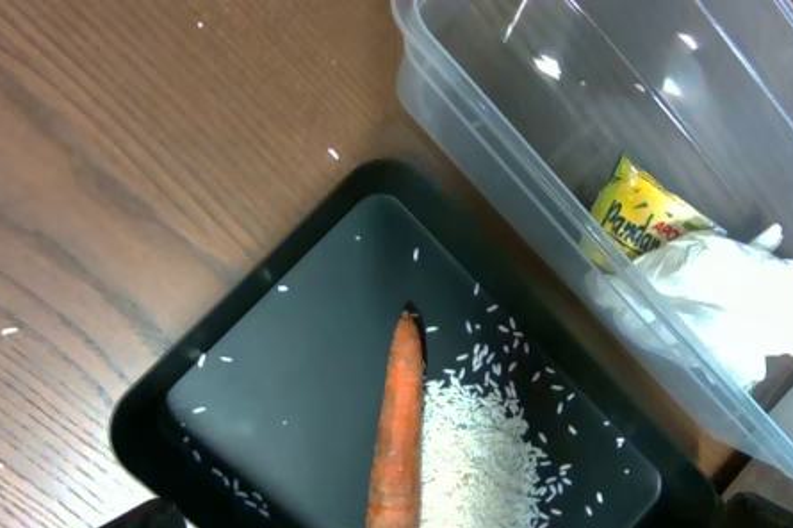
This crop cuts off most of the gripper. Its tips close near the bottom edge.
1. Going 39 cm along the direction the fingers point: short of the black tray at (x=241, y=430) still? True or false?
false
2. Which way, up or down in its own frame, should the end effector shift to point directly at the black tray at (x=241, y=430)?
down
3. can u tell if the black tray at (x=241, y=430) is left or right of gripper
left
